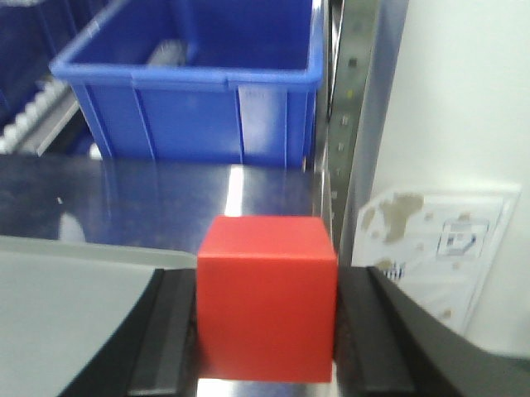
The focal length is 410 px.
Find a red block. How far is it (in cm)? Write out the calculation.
Location: (267, 268)
Endpoints: (197, 299), (334, 299)
Size in the image = 334 - 197 = 137 px
Physical size: about 3.3 cm
Distance from the camera = focal length * physical size / size in the image = 410 * 3.3 / 137 = 9.9 cm
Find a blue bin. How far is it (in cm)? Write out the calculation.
Location: (236, 103)
Endpoints: (69, 83), (319, 83)
Size in the image = 319 - 69 = 250 px
Physical size: about 31.9 cm
Distance from the camera = focal length * physical size / size in the image = 410 * 31.9 / 250 = 52.3 cm
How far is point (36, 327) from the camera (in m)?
0.372
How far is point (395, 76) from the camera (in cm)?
71.5
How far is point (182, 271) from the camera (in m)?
0.110
